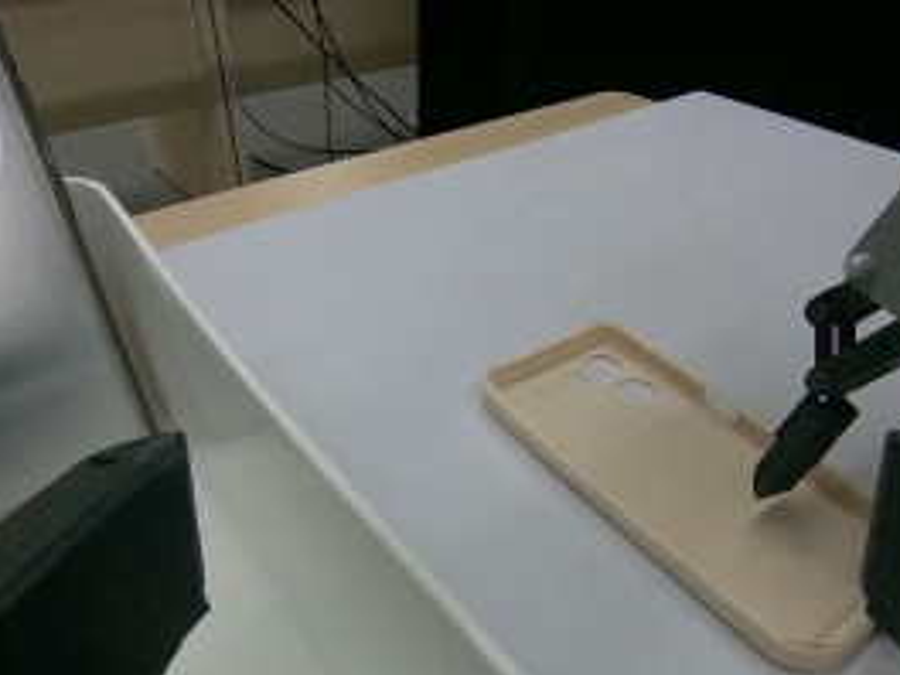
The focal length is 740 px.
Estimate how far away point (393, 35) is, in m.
1.740
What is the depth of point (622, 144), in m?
0.556
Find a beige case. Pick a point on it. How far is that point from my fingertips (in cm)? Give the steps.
Where the fingertips would meet: pixel (536, 459), depth ≈ 11.4 cm
Beige case: pixel (598, 400), depth ≈ 32.7 cm
Forward = object depth - fingertip depth = 32.7 - 11.4 = 21.3 cm
Right of the fingertips ≈ 4.5 cm
Down from the fingertips ≈ -1.2 cm
Distance = √(forward² + right² + down²) = √(21.3² + 4.5² + (-1.2)²) = 21.8 cm
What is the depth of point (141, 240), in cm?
22.1
